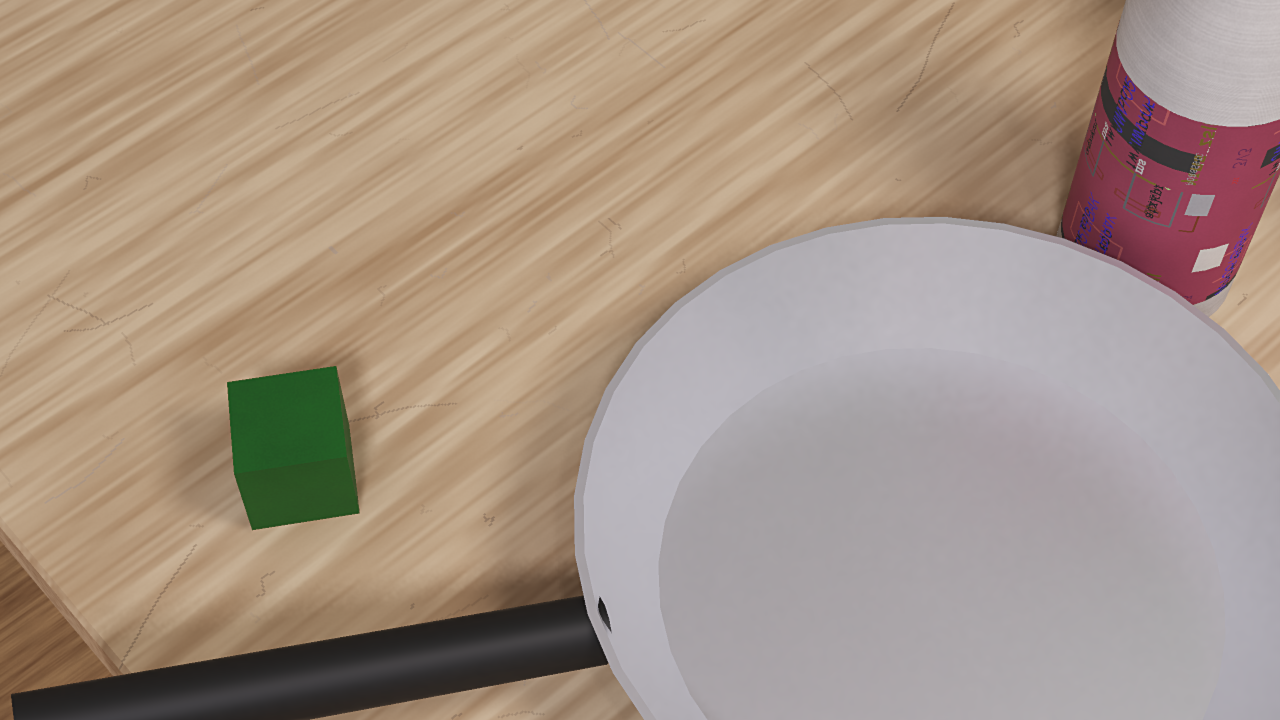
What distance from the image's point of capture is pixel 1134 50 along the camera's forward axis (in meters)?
0.605

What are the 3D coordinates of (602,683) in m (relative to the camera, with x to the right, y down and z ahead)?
(-0.012, 0.104, 0.612)

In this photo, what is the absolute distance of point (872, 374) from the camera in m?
0.677

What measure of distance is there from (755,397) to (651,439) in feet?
0.167

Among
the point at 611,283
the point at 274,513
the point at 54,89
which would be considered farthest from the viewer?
the point at 54,89

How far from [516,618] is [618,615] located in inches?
1.39

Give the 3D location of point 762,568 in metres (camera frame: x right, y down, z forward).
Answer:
(0.040, 0.069, 0.632)

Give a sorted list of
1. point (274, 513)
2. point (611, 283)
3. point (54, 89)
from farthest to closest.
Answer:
point (54, 89) → point (611, 283) → point (274, 513)

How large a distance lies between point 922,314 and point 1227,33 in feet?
0.492

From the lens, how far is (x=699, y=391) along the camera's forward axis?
654 millimetres

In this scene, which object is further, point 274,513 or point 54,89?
point 54,89

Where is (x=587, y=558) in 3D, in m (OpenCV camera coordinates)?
(-0.016, 0.061, 0.588)

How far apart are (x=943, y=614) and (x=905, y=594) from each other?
0.014 meters

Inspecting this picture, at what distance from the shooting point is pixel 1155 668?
612 millimetres

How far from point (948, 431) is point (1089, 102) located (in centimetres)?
17.3

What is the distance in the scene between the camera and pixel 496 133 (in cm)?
74.6

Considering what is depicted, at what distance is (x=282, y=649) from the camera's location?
554mm

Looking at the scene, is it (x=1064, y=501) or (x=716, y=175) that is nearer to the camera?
(x=1064, y=501)

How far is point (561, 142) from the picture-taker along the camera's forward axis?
2.439 ft

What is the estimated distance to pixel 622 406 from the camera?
626mm

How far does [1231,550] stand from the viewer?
24.80 inches

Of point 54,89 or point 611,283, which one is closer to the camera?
point 611,283

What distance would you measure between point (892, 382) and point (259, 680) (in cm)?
25.1
